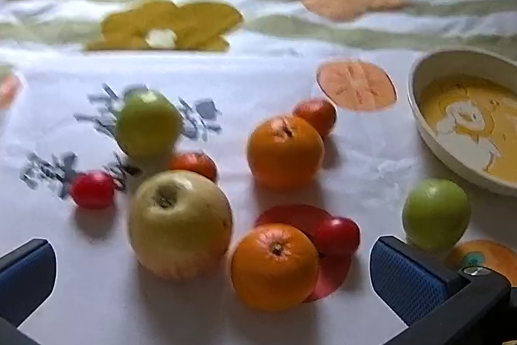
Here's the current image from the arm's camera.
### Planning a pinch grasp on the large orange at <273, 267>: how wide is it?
0.057 m

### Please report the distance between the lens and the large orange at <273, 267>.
0.294 m

